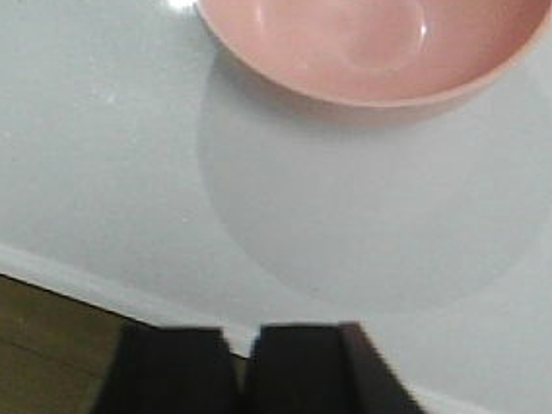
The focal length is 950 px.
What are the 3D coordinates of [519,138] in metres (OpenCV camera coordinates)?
(0.093, -0.026, 0.372)

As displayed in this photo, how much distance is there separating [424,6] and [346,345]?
0.295 metres

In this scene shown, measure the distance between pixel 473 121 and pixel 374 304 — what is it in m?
0.085

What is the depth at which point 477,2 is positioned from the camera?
376mm

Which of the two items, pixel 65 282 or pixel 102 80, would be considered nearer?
pixel 65 282

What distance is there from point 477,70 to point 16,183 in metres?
0.174

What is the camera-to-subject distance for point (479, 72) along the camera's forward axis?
0.336 m

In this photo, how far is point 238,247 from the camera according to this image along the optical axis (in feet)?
1.150

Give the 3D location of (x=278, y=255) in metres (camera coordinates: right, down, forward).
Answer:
(0.001, 0.018, 0.350)

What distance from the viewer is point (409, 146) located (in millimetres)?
370

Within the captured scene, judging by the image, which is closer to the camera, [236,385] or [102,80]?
[236,385]

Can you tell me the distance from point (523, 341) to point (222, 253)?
0.109 metres

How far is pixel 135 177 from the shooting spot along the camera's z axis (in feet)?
1.178

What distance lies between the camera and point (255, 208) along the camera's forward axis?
14.05 inches

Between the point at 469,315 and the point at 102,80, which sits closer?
the point at 469,315

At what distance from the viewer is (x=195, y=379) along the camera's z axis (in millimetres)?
98

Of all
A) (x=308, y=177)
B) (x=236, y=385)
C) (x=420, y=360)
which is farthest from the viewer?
(x=308, y=177)

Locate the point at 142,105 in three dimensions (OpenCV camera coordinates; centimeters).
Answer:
(-5.2, -4.0, 37.1)

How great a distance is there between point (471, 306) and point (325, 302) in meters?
0.051

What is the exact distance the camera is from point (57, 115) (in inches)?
14.45

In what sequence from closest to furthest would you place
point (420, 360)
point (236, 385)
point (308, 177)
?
point (236, 385)
point (420, 360)
point (308, 177)

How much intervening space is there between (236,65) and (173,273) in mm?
79

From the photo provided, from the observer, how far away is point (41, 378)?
3.623 feet
